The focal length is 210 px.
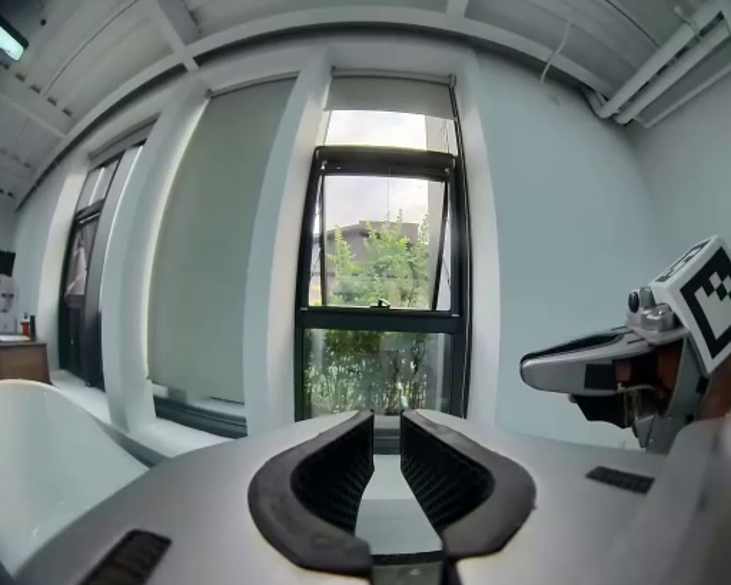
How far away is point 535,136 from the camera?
712mm

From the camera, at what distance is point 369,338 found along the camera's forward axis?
1103 millimetres

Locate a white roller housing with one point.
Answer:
[388,93]

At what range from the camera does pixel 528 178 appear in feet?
2.272

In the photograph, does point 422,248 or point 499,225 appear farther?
point 422,248

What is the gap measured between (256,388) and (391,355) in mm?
665

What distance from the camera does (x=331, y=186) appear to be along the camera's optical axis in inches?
45.82

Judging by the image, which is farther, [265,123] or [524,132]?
[265,123]

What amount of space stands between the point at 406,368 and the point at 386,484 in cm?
56.3

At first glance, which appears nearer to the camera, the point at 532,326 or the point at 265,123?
the point at 532,326

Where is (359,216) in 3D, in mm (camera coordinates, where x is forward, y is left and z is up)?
(1162, 35, 416)

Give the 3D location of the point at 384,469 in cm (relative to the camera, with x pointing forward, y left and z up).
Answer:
(76.0, -6.3, -75.8)

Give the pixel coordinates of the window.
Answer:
(385, 285)

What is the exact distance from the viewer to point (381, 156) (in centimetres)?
101.0

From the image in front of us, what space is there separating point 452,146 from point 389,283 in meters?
0.852

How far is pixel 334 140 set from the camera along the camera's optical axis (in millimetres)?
1187

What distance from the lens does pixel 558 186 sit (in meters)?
0.679

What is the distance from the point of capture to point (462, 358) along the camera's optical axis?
0.881m

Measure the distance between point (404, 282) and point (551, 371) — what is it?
1.047 meters
